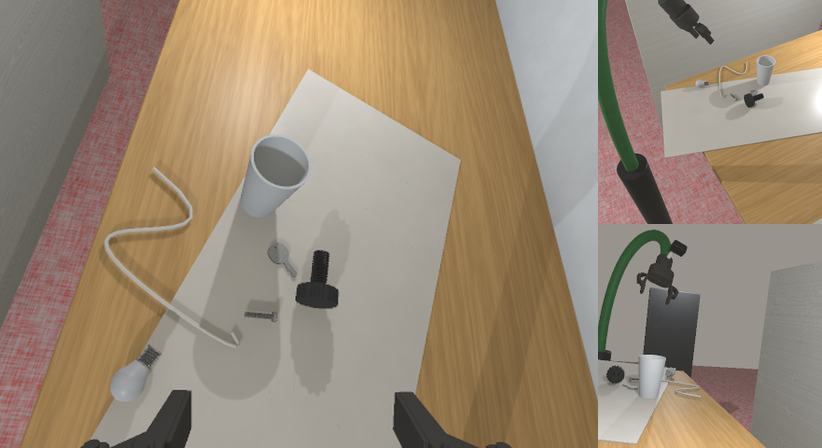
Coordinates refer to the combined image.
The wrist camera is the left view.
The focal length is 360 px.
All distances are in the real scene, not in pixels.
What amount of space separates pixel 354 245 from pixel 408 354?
0.488 feet

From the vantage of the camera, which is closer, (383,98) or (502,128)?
(383,98)

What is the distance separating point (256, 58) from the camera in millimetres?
560

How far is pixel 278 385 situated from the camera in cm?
38.6

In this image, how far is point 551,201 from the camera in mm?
673

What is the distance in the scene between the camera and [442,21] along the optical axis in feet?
2.596

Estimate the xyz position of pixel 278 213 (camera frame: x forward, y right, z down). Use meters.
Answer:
(0.465, -0.028, -0.013)

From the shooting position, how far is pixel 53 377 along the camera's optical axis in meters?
0.321

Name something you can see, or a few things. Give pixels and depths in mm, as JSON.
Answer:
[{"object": "bolt", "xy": [263, 315], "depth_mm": 400}, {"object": "bulb", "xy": [133, 377], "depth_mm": 317}, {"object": "key", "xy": [280, 256], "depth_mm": 439}, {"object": "cup", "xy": [276, 169], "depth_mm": 434}]

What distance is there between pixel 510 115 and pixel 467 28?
23.9 centimetres

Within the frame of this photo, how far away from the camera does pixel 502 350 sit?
0.511 metres

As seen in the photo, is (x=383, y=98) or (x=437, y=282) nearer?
(x=437, y=282)

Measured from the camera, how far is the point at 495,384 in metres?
0.486

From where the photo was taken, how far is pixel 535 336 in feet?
1.773

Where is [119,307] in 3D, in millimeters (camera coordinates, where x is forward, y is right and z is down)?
(361, -184, 85)

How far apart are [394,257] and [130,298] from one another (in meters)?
0.335

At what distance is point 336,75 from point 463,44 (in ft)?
1.191

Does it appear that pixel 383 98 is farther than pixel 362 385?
Yes
